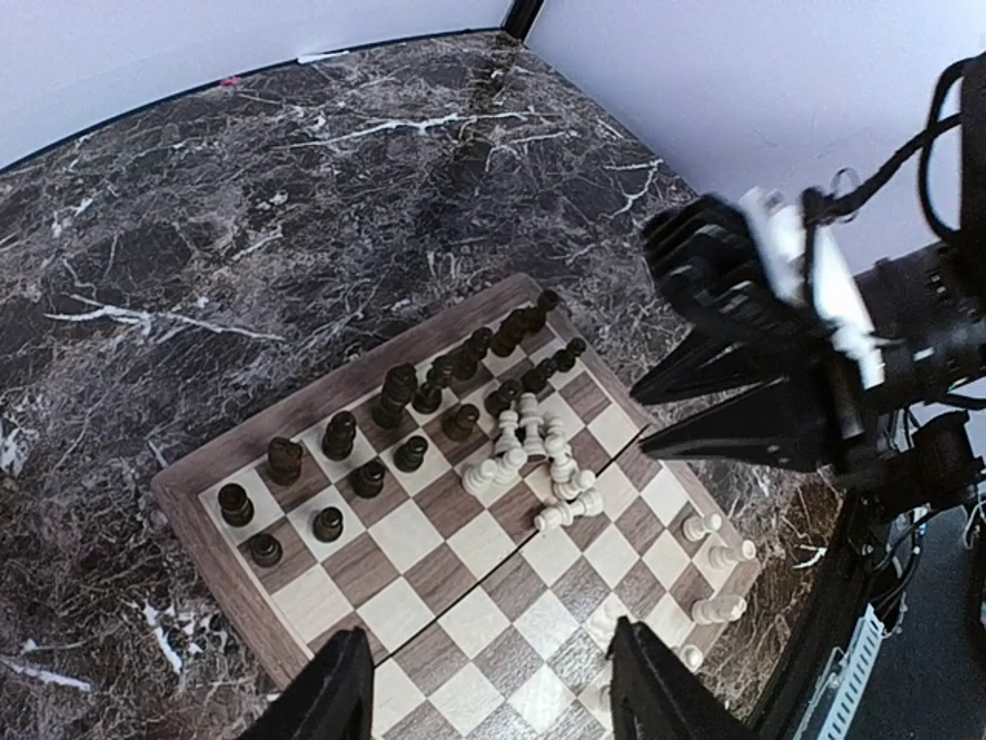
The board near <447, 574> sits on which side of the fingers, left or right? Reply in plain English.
From what I can see, left.
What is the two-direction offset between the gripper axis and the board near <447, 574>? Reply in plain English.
Move the gripper 20 mm left and 117 mm down.
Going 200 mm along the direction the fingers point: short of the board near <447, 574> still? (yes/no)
no
